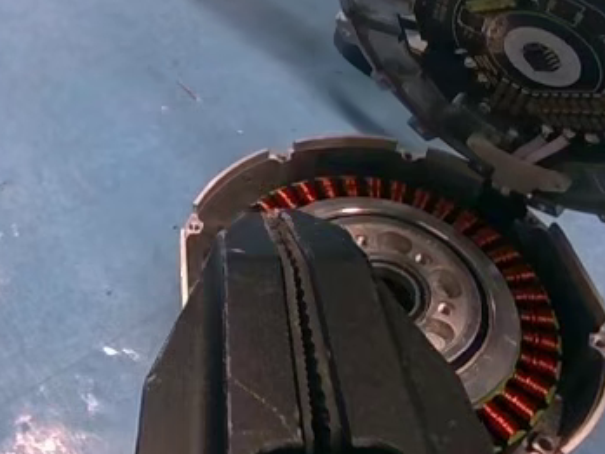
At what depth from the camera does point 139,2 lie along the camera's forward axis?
0.926ft

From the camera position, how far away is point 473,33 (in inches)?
5.89

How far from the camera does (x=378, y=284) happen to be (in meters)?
0.09

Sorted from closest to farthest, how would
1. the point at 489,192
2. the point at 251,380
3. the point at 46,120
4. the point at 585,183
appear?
the point at 251,380, the point at 585,183, the point at 489,192, the point at 46,120

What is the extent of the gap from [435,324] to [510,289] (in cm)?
2.4

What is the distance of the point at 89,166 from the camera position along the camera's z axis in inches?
8.45

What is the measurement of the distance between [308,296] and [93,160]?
156 millimetres

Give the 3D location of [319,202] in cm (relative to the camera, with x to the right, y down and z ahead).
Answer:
(0.4, -0.7, 17.8)

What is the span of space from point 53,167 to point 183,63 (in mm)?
72

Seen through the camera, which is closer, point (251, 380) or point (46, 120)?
point (251, 380)

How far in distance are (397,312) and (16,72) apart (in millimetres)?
210

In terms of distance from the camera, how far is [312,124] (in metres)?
0.24

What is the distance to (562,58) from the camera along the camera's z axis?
14.0 cm

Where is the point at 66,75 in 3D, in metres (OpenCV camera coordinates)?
(-0.088, -0.056, 0.244)

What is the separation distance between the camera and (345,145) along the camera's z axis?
18.8cm

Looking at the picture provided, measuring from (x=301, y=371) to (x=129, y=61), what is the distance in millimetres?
210

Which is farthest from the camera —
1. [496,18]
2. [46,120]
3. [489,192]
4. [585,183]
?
[46,120]

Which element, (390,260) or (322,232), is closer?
(322,232)

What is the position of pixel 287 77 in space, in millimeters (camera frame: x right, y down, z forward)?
(-5, -57, 258)

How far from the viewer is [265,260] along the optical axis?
84 millimetres

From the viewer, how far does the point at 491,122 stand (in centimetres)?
16.9

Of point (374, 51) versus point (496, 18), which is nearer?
point (496, 18)
